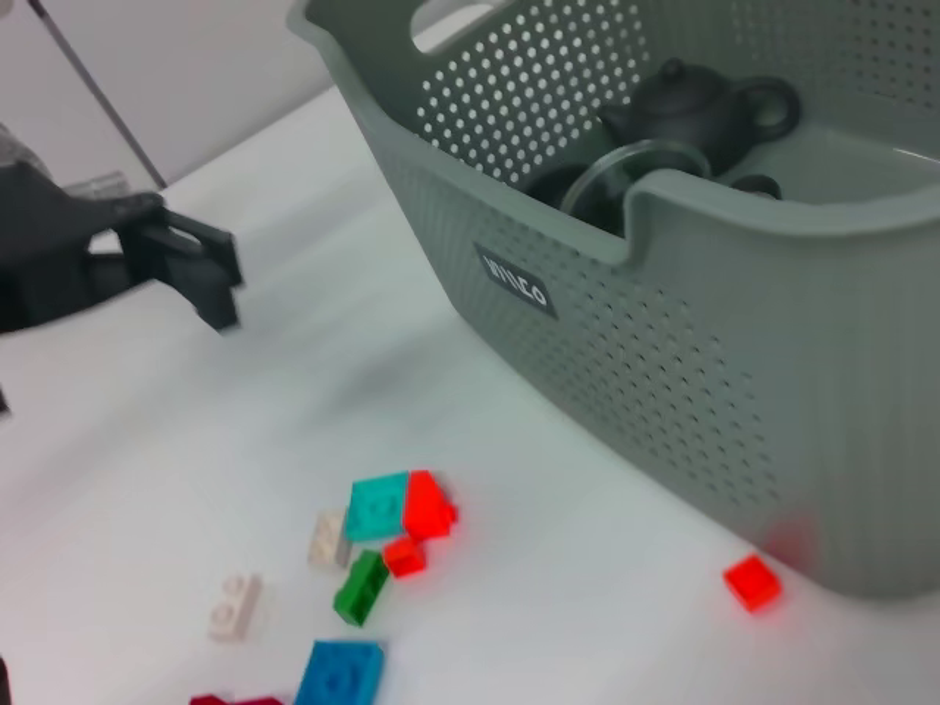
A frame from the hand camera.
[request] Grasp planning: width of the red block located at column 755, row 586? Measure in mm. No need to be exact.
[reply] 16 mm
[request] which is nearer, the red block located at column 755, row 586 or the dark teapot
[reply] the red block
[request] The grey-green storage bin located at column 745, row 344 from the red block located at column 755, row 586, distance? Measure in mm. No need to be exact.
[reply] 129 mm
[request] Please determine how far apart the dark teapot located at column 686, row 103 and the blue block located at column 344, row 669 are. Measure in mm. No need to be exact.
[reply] 367 mm
